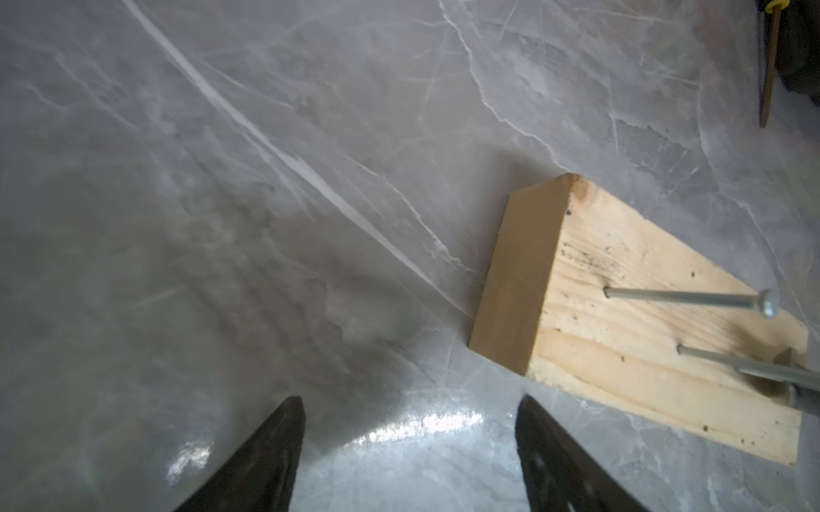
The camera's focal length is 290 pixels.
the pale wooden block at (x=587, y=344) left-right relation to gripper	right
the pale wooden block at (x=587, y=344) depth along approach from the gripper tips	2.3 centimeters
